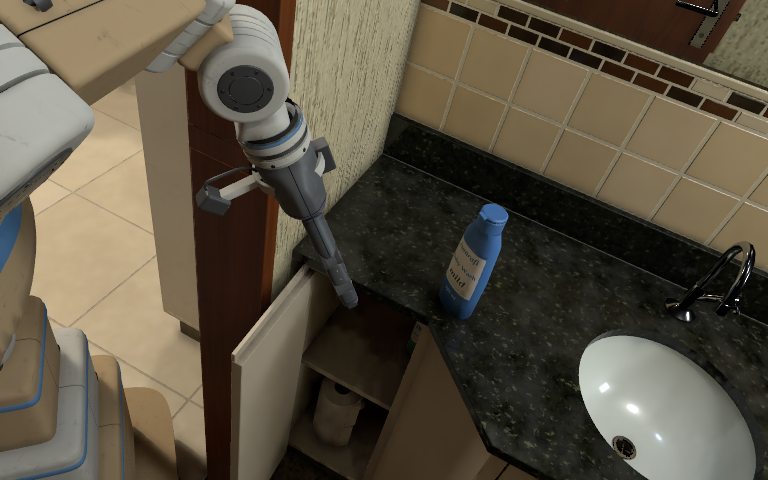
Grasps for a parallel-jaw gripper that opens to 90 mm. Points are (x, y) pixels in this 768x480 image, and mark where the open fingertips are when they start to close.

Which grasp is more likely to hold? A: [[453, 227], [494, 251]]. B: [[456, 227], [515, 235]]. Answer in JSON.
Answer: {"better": "B", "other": "slips"}

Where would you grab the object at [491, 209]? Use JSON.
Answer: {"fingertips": [[466, 223], [507, 240]]}

